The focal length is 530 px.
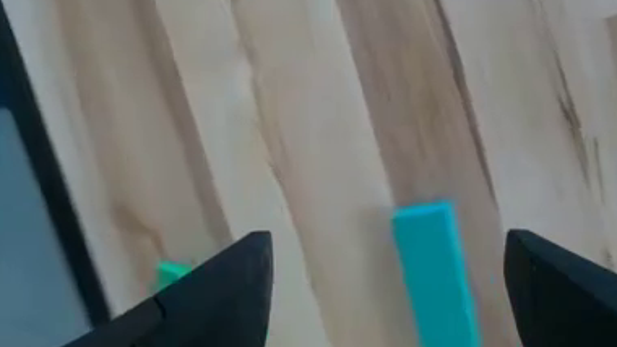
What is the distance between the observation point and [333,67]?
234 millimetres

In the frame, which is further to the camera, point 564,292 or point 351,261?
point 351,261

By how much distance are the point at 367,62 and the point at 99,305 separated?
21.6 centimetres

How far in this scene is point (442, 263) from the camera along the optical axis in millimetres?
231

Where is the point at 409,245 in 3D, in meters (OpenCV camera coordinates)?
(0.046, 0.032, 0.236)

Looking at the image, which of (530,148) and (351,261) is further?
(351,261)

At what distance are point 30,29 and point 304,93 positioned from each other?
0.162 m

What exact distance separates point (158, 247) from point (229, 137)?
7.9cm

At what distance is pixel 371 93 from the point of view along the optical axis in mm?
231

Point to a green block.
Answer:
[169, 273]

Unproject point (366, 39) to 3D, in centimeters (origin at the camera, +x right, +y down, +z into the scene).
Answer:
(2.5, -5.8, 22.6)

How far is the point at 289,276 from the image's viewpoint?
0.881 ft

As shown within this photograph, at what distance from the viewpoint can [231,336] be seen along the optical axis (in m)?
0.081

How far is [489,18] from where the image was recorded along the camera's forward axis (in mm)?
205

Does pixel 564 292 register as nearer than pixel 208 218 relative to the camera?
Yes

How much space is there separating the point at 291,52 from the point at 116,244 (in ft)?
0.500

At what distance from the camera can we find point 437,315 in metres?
0.238

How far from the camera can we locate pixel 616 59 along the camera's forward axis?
0.631ft
